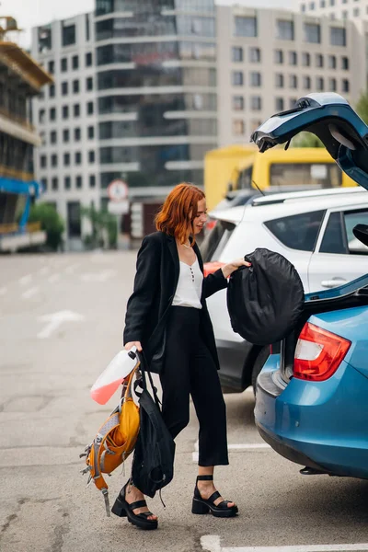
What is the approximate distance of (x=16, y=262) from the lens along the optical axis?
40500mm

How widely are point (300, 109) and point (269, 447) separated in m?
2.83

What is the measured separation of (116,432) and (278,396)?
2.61 feet

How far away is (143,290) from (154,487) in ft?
3.15

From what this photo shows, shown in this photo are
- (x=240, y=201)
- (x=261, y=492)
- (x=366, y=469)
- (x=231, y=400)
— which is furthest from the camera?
(x=240, y=201)

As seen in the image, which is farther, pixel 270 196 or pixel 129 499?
pixel 270 196

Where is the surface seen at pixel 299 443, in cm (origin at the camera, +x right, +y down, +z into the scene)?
(53, 77, 450)

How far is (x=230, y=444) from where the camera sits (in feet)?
22.1

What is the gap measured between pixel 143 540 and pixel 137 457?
1.29 feet

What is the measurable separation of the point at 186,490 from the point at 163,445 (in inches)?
38.6

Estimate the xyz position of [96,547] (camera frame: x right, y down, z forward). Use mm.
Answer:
(-406, 1256, 4527)

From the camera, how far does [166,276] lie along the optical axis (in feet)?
15.9

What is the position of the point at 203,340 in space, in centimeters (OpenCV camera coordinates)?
(10, 33, 504)

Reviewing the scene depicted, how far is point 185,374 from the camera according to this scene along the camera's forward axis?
4.89m

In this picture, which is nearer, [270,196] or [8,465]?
[8,465]

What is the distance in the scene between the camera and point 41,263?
38.6 metres

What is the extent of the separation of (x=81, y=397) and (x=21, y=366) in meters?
2.33

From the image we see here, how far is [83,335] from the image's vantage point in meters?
14.2

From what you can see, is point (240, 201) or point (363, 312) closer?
point (363, 312)

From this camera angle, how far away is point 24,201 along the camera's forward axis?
75.2 m

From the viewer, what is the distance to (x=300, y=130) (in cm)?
454

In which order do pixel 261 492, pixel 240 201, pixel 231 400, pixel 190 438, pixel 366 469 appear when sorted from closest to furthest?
1. pixel 366 469
2. pixel 261 492
3. pixel 190 438
4. pixel 231 400
5. pixel 240 201

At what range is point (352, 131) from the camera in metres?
4.59
